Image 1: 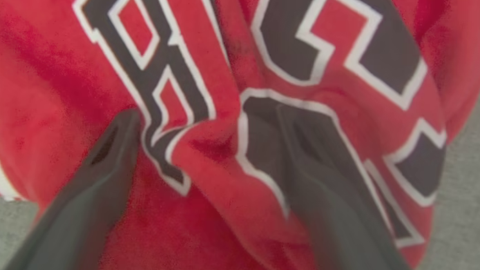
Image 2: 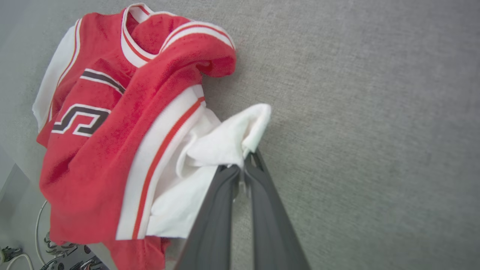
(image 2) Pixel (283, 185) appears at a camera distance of 0.13 m.
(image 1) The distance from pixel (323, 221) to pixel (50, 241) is 0.05 m.
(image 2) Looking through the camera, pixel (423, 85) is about 0.12 m away.
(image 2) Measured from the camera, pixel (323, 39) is 0.14 m away.
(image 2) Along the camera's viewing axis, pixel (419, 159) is 0.11 m out.
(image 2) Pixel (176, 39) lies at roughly 0.12 m from the camera.
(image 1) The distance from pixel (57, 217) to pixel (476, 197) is 0.15 m.
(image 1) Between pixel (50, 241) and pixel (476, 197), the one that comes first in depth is pixel (50, 241).
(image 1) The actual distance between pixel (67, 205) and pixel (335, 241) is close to 0.05 m.
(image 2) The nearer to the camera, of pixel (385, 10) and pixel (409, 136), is pixel (409, 136).
